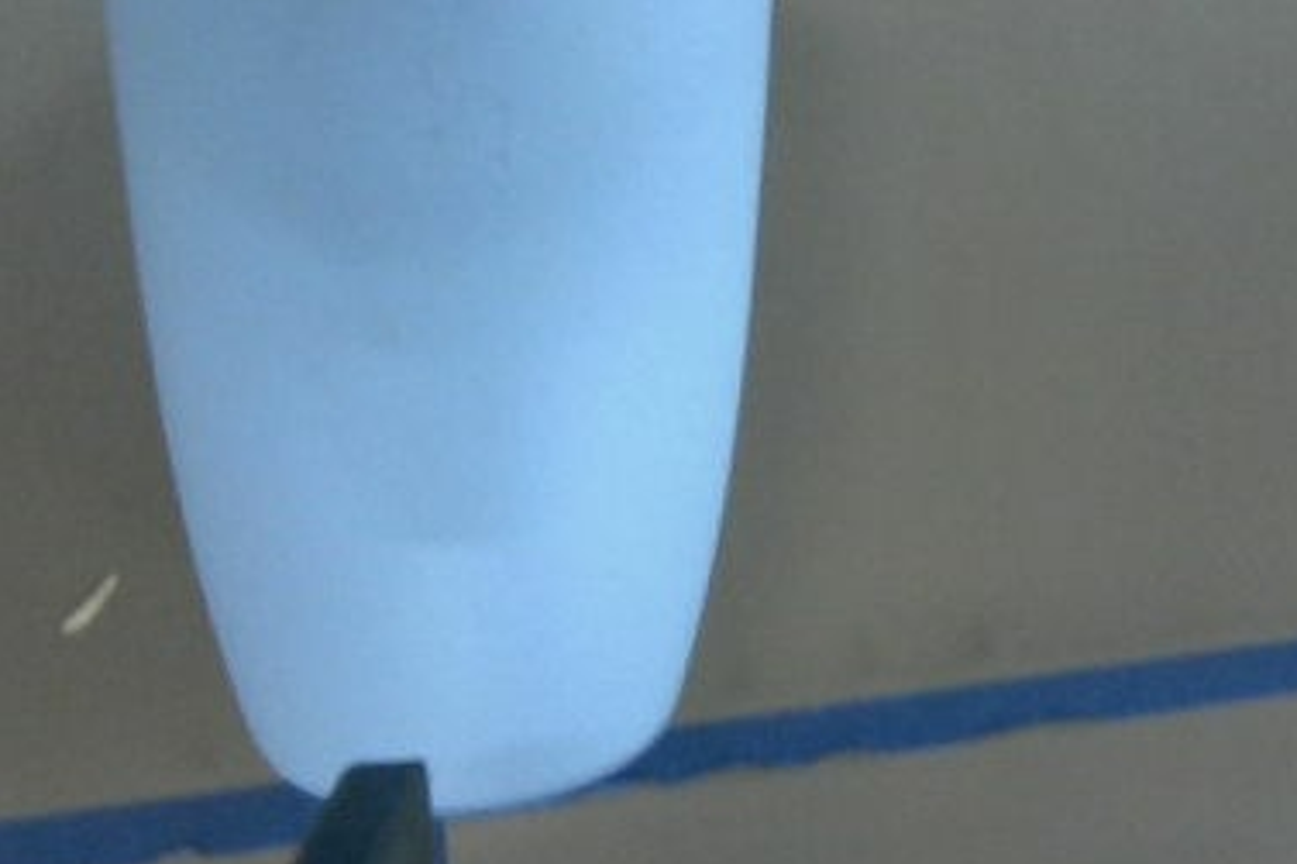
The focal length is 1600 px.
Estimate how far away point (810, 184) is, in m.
0.250
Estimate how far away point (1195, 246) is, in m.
0.270
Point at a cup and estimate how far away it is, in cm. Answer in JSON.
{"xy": [438, 111], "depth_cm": 16.3}
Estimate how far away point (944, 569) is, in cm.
25.9
